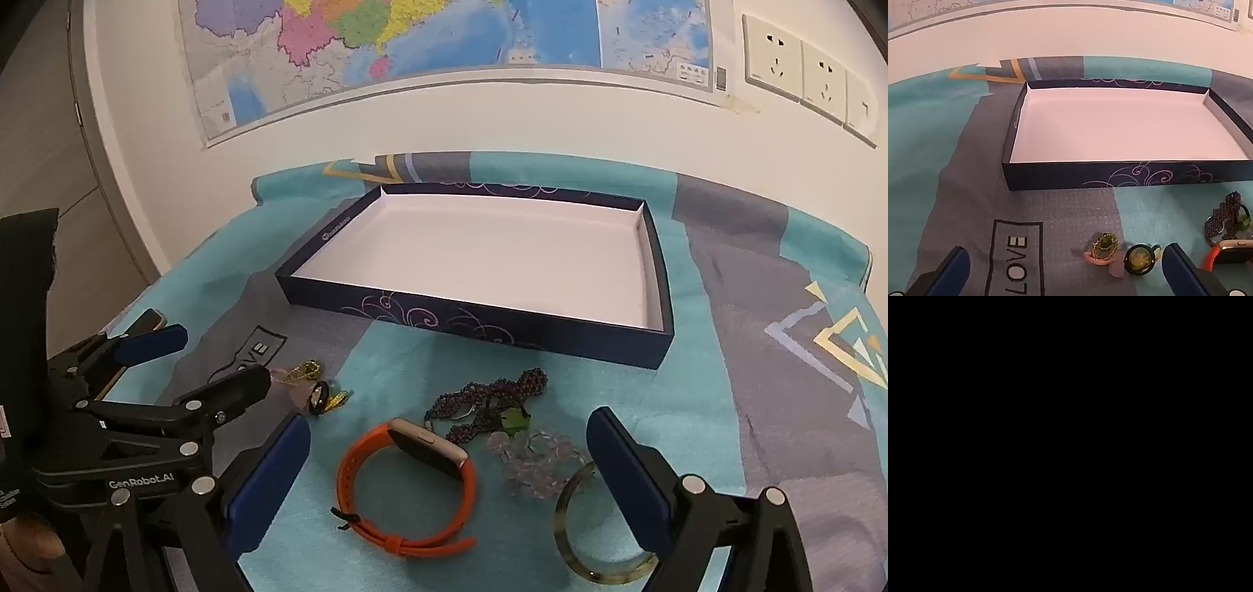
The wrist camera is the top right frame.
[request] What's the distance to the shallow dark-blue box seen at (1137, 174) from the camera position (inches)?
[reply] 8.0 in from the camera.
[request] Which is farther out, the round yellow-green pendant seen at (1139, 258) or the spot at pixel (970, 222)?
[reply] The spot at pixel (970, 222) is deeper.
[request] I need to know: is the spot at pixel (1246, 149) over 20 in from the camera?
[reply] no
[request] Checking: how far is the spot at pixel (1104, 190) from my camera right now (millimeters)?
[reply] Estimated at 210 mm.
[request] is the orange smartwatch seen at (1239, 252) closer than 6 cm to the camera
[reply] no
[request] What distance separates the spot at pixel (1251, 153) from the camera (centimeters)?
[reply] That's 24.5 cm.
